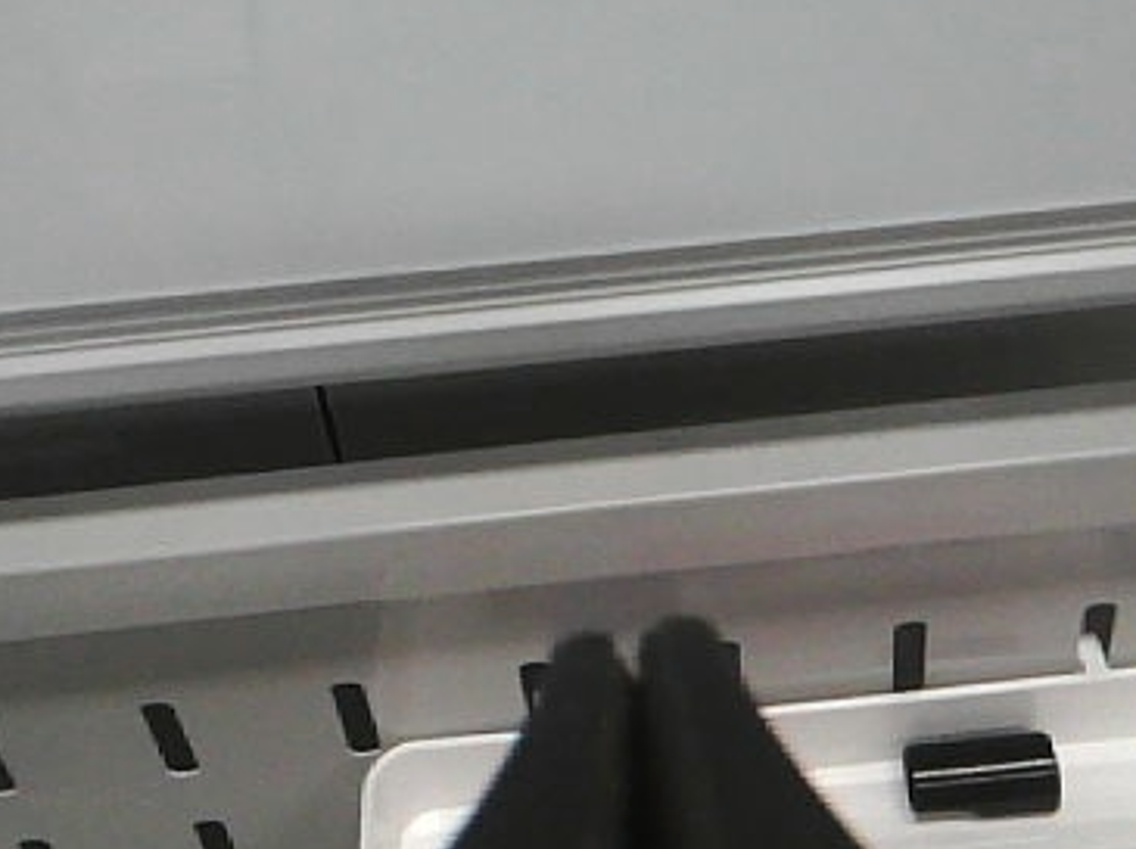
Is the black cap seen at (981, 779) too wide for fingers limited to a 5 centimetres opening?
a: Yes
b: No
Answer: b
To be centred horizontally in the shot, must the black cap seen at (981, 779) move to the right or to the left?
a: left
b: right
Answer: a
